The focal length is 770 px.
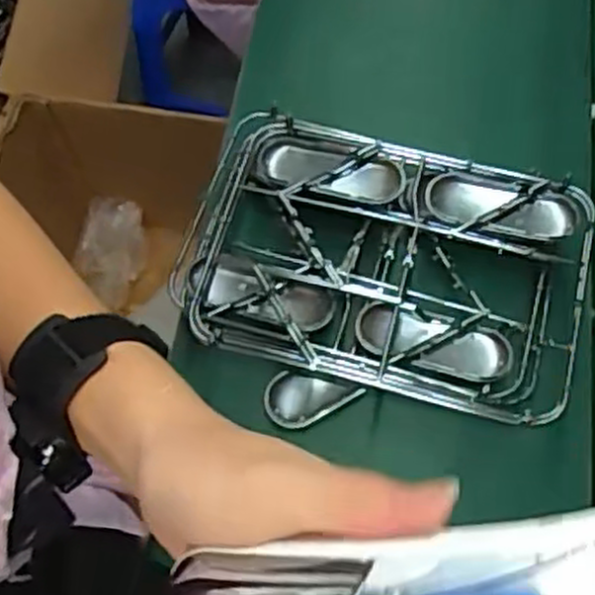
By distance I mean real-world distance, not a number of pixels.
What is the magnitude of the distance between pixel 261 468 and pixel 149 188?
1337 mm

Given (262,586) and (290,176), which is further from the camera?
(290,176)

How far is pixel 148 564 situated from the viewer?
0.498 m

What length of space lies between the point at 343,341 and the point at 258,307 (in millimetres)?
86

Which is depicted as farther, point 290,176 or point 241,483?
point 290,176

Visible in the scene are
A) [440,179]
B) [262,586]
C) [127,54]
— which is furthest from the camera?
[127,54]

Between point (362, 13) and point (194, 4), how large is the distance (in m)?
0.399

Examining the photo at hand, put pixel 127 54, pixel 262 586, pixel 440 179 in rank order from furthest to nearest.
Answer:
pixel 127 54, pixel 440 179, pixel 262 586

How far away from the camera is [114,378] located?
0.309m

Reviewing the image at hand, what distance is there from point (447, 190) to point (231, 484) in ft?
1.722

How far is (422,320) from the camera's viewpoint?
27.36 inches

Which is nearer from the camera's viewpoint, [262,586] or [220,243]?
[262,586]

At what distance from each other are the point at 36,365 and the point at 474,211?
49.1 centimetres

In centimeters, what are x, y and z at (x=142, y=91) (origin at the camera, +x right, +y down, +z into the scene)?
(-31.9, -42.7, 160.8)

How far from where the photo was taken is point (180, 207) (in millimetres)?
1537

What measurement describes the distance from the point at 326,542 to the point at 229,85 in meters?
1.806

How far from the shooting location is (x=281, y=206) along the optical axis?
2.438 feet

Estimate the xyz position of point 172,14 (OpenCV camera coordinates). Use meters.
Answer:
(-0.231, -0.527, 1.436)

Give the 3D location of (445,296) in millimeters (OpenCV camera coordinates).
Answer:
(136, -1, 702)

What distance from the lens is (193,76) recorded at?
1923 mm

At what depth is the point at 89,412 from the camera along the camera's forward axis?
30.9cm

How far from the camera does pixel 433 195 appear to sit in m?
0.716

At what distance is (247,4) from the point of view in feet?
3.908
